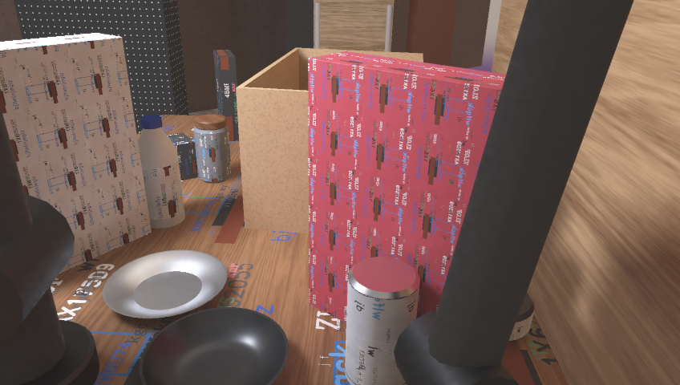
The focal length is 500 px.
**Question:** How much distance lies between point [277, 97] and the can @ [378, 318], point to point?
**Answer:** They're about 36.8 cm apart.

**Question:** I'd like to know the distance between point [543, 354] and the bottle @ [160, 174].
**Answer:** My estimate is 56.3 cm.

**Question:** Camera distance of the bottle @ [160, 174]?
**Answer:** 74.3 cm from the camera.

**Question:** Let me know the depth of the can @ [378, 318].
**Answer:** 44.0 cm from the camera.

**Question:** Depth ordering question: the box @ [227, 89] in front of the jar @ [212, 148] relative to the camera?
**Answer:** nope

**Question:** I'd like the distance from the camera to point [45, 272].
**Answer:** I'd estimate 42.3 cm.

**Question:** How far off is point [543, 354] from whoever took this picture?
**Answer:** Around 54.1 cm.

